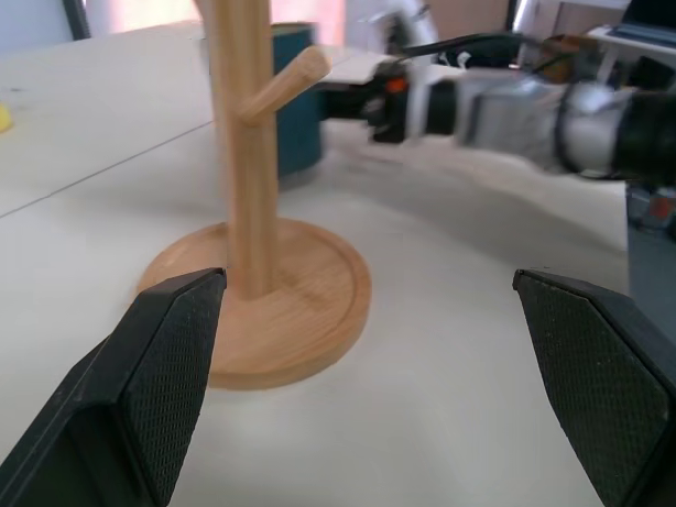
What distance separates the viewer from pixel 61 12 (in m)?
0.975

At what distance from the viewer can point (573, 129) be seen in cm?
28.2

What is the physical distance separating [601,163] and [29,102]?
0.548 meters

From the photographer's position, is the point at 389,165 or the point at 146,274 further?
the point at 389,165

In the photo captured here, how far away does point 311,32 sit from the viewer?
28.7 centimetres

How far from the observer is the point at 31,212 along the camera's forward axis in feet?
0.977

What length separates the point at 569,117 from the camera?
0.282 meters

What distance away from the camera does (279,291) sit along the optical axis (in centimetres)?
23.5

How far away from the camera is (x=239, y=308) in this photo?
0.736 feet

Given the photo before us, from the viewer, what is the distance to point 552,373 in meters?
0.086

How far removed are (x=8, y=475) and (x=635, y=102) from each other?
338 mm

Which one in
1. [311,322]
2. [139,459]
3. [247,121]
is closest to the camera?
[139,459]

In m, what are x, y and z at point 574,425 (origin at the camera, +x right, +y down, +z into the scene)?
(0.043, 0.031, 0.078)

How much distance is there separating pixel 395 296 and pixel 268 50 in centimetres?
15.6

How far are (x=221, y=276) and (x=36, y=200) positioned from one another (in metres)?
0.290

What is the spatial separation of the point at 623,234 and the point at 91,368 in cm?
37.2

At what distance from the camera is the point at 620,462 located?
0.066 meters

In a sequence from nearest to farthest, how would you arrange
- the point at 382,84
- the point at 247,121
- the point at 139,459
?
1. the point at 139,459
2. the point at 247,121
3. the point at 382,84

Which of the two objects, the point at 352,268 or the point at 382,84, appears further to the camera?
the point at 382,84

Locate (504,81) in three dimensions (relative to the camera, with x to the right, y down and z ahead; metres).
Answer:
(0.117, -0.121, 0.303)

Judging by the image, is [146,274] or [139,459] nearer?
[139,459]

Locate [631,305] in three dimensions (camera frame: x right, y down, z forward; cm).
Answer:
(5.1, 0.9, 7.5)

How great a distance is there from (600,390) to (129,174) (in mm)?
361
